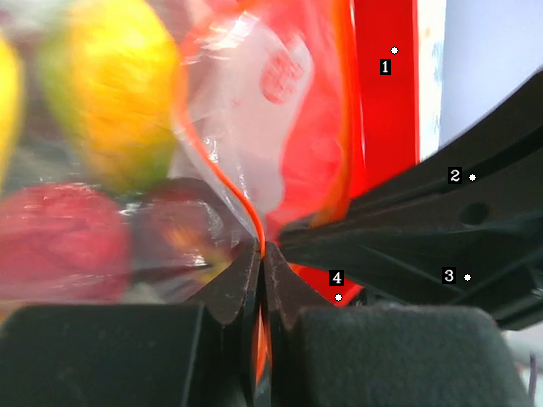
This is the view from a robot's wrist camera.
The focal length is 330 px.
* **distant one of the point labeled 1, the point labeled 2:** The point labeled 1
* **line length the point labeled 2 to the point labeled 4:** 28 cm
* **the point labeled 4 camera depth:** 38 cm
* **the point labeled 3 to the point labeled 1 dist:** 36 cm
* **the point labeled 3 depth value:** 14 cm
